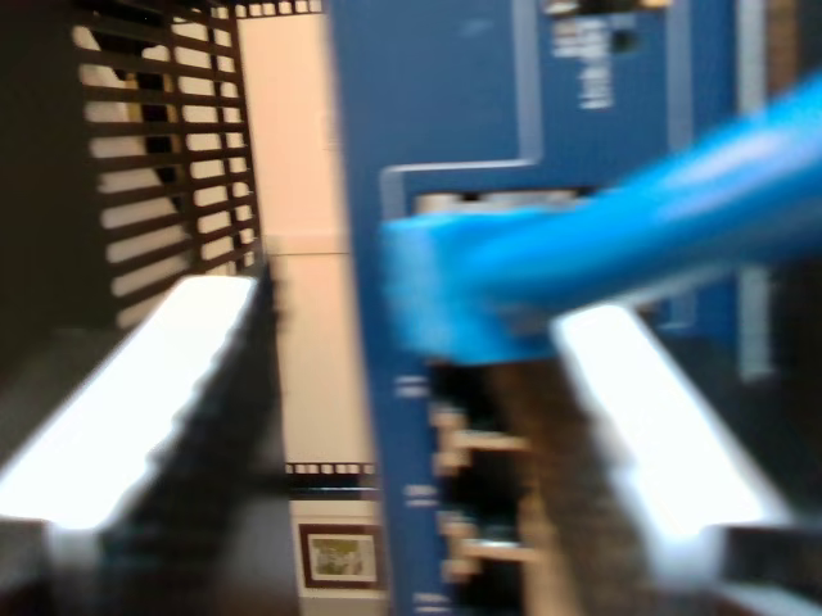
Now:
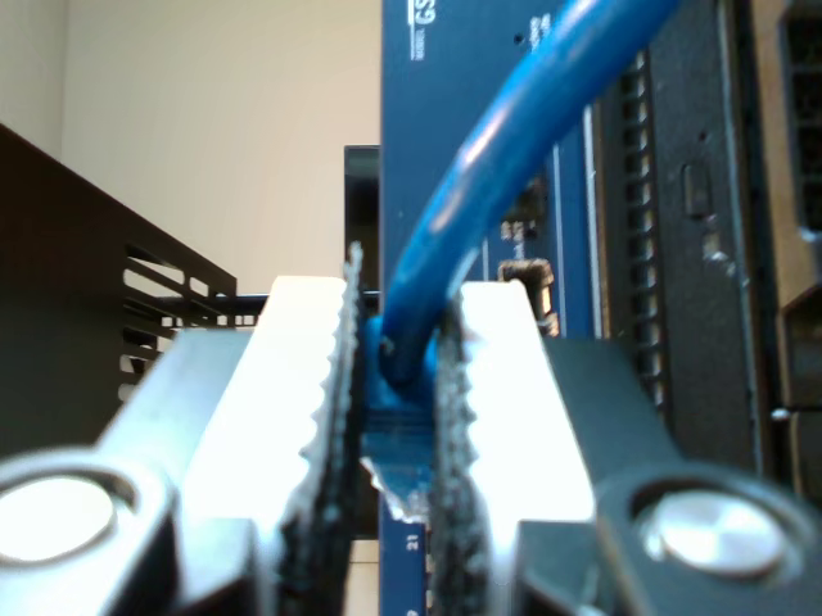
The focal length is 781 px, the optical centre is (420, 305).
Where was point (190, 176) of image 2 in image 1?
out of view
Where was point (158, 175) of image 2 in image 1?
out of view
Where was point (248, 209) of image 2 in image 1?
out of view
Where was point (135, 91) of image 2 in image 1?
out of view
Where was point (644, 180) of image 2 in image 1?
out of view
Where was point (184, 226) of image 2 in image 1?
out of view
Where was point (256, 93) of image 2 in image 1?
out of view
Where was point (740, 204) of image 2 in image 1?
out of view
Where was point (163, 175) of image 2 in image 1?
out of view
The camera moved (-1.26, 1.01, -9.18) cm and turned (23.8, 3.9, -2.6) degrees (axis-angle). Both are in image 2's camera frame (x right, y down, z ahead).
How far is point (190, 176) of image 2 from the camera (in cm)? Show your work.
Match in image 1: out of view, so can't triangulate
Depth by eye ≈ 401.1 cm
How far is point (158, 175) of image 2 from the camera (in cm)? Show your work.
Match in image 1: out of view, so can't triangulate
Depth by eye ≈ 402.8 cm
